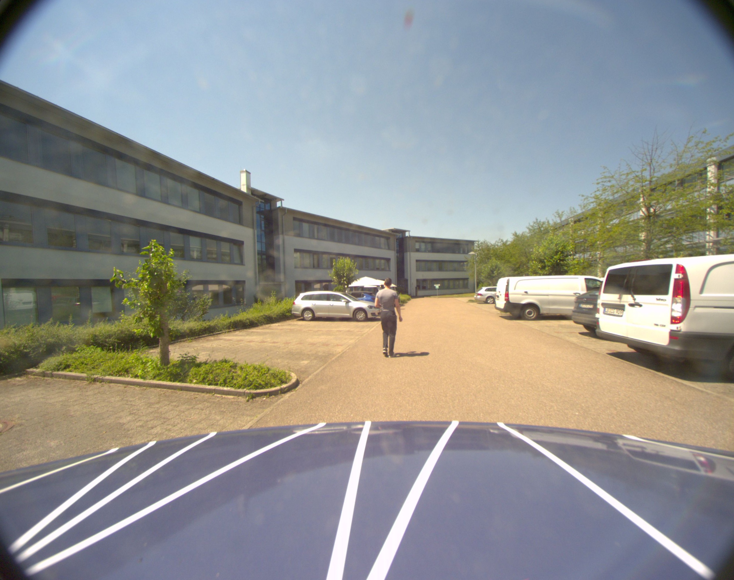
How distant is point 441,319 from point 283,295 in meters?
17.0

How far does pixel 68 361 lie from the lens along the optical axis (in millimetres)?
5227

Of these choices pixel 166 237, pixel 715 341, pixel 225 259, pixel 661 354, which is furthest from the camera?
pixel 225 259

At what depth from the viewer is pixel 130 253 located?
44.1 ft

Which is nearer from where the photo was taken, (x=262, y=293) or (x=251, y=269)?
(x=262, y=293)

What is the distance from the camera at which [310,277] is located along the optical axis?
27709 millimetres

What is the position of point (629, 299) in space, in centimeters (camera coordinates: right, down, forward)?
(461, 11, 455)

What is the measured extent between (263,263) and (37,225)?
1433 cm

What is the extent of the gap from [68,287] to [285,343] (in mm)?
10762

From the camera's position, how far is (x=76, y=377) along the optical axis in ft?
14.9

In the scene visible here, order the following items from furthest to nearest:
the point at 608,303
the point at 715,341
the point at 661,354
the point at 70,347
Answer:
the point at 70,347 > the point at 608,303 > the point at 661,354 > the point at 715,341

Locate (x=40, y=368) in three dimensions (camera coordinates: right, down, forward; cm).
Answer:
(-638, 146, 502)

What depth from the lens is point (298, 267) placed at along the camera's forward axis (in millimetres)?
26668

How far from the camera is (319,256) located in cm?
2885

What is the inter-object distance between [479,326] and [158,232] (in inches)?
700

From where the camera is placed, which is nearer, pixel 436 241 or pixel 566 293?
pixel 566 293

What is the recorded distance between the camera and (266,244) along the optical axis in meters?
24.7

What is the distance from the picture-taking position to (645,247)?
16.4 meters

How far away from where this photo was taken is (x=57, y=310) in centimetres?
1085

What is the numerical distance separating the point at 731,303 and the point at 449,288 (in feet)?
145

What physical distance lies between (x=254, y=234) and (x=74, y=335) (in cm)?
1744

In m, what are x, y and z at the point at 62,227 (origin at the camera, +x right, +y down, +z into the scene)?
(-13.16, -2.81, 11.10)

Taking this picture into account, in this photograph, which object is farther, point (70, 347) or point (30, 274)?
point (30, 274)
